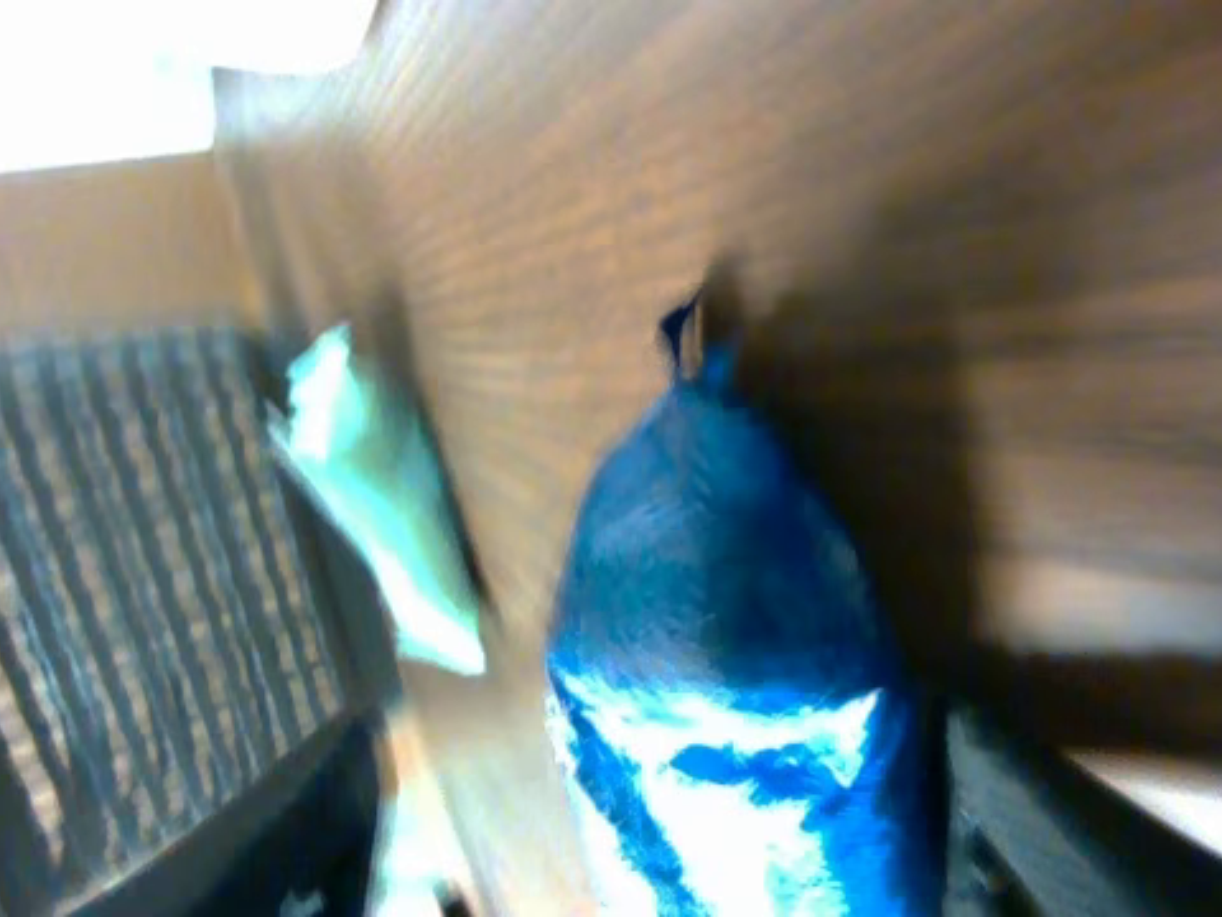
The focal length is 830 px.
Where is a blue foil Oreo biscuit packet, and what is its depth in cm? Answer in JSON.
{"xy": [734, 704], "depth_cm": 8.4}
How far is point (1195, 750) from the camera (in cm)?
6.9
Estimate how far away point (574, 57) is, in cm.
13.0
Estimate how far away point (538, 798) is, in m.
0.309
